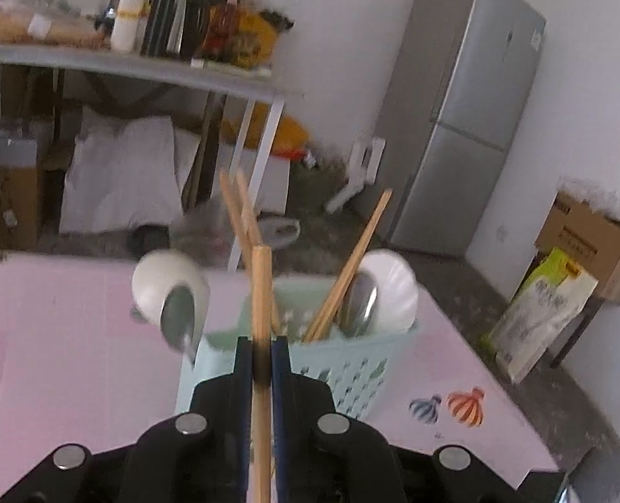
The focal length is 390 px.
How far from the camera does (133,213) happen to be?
1453 millimetres

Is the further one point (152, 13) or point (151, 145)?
point (151, 145)

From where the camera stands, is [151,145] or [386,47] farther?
[386,47]

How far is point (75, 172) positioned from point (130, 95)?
2.355ft

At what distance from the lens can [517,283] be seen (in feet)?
6.744

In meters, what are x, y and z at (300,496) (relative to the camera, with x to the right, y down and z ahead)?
(-0.001, 0.048, 0.066)

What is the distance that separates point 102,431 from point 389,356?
0.246 m

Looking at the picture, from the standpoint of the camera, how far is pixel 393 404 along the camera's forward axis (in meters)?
0.427

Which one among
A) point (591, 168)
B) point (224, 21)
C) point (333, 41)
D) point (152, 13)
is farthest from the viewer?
point (333, 41)

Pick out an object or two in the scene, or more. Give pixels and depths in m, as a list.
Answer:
- pink balloon-patterned tablecloth [50, 358]: 0.305 m
- slender wooden chopstick [262, 459]: 0.114 m
- mint-green star-cut plastic utensil basket [350, 363]: 0.281 m
- cluttered shelf [107, 58]: 0.793 m
- grey fridge [466, 116]: 1.879 m

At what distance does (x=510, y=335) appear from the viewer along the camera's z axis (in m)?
1.420

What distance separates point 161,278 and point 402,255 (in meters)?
2.022

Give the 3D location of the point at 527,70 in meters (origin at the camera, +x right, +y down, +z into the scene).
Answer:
(1.286, -1.029, 1.831)

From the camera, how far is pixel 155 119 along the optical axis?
1.427 metres

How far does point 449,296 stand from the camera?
191.6 centimetres

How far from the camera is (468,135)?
1944mm

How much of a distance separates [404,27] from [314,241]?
1.496m

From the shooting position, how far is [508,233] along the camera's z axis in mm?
2150
